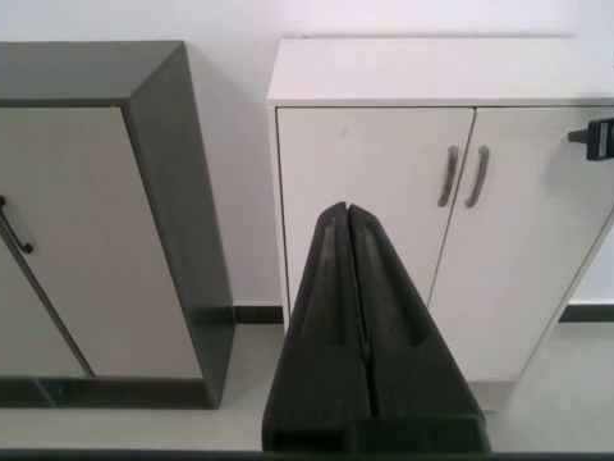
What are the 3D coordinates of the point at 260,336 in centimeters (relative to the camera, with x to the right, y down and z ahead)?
(-11.7, 26.0, 105.6)

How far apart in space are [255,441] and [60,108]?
70.4cm

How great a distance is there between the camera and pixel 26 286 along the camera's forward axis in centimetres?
67.7

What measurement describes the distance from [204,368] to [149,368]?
0.339ft

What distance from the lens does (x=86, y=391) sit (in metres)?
0.923

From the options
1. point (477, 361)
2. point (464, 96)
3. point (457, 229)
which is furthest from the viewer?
point (477, 361)

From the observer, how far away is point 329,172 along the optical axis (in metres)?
0.527

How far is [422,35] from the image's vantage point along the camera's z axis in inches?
26.46

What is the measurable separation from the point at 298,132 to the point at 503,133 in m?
0.234

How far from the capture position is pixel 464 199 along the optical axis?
0.546m

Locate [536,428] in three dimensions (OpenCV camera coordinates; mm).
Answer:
(479, 413, 883)

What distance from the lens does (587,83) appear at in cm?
50.1

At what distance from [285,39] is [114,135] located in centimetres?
31.7

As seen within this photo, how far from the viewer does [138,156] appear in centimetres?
52.1

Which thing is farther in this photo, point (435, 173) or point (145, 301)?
point (145, 301)

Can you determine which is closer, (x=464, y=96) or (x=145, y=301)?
(x=464, y=96)

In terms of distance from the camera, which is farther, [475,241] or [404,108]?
[475,241]

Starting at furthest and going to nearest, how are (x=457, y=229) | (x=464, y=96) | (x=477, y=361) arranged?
1. (x=477, y=361)
2. (x=457, y=229)
3. (x=464, y=96)

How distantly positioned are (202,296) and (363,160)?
0.425 metres

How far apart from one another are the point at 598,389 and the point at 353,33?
915mm

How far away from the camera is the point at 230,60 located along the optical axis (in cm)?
69.9

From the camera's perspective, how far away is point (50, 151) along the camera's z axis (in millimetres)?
523

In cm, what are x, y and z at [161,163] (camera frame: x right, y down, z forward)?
(-19.6, -9.0, 58.0)
